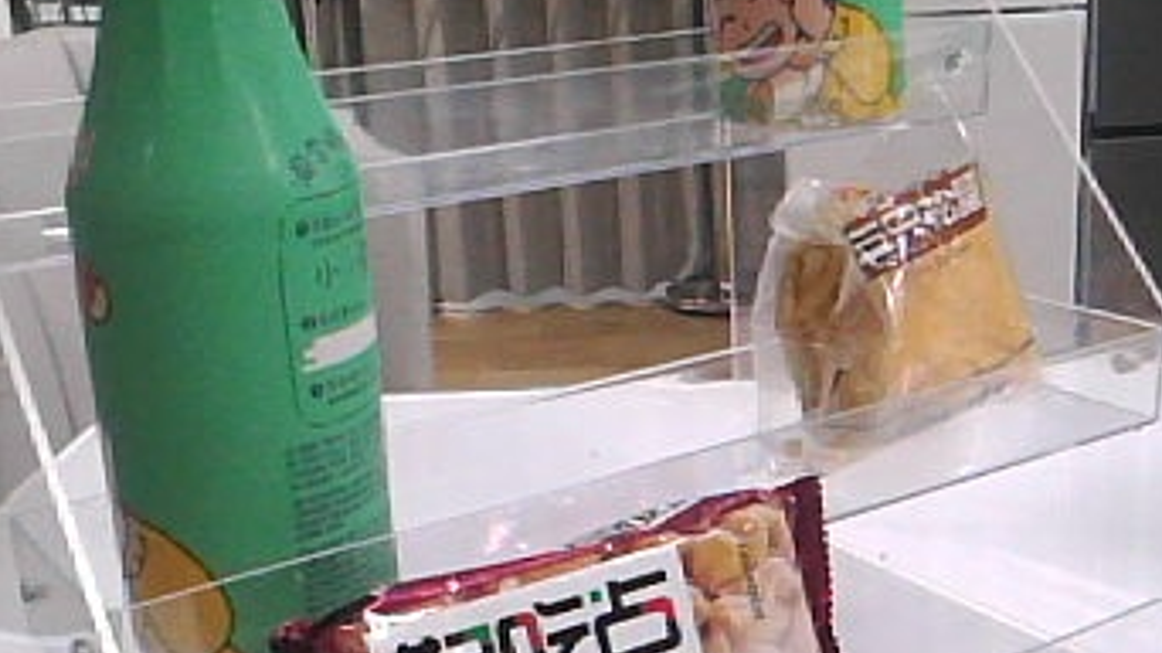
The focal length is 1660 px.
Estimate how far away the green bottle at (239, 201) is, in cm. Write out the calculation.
Physical span ≈ 6.3 cm
Endpoints: (69, 223), (359, 187)
Span in the image = √((359 − 69)² + (223 − 187)²) = 292 px
Depth = focal length × physical span ÷ span in the image = 1660 × 6.3 ÷ 292 = 35.8 cm
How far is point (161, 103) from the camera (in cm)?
35.7
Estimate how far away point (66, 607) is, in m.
0.378
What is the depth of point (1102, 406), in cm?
53.2
